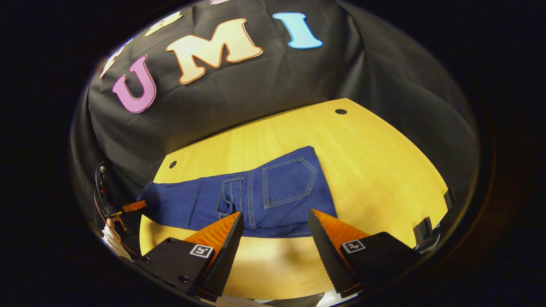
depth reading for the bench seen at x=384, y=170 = 29.3 centimetres
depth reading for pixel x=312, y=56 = 45.3 centimetres
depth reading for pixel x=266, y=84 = 53.4 centimetres
